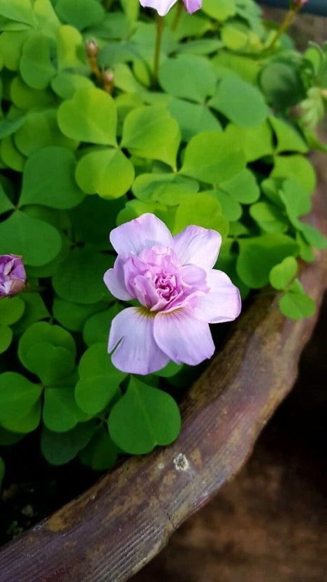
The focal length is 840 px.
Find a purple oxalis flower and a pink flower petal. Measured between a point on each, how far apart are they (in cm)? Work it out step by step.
Purple oxalis flower: pixel (166, 294), depth ≈ 18.2 cm
Pink flower petal: pixel (135, 343), depth ≈ 18.1 cm
Gap in the image plane ≈ 1.2 cm
Depth gap = 18.2 - 18.1 = 0.1 cm
Distance = √(gap in the image plane² + depth gap²) = √(1.2² + 0.1²) = 1.2 cm
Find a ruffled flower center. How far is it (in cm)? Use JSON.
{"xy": [163, 279], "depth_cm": 18.1}
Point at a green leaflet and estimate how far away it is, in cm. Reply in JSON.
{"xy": [144, 419], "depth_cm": 21.3}
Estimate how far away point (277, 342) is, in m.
0.234
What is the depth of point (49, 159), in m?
0.233
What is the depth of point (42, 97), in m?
0.250
